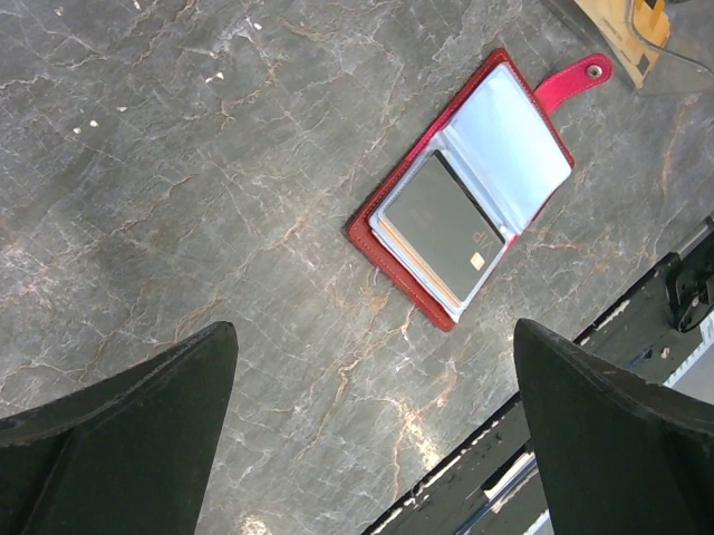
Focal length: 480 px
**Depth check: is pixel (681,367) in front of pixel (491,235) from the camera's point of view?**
No

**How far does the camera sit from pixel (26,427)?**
About 0.074 metres

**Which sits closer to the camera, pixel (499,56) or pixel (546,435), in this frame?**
Pixel (546,435)

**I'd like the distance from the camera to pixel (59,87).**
About 0.208 metres

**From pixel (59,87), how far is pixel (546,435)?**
About 0.228 metres

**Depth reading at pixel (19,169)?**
About 0.207 metres

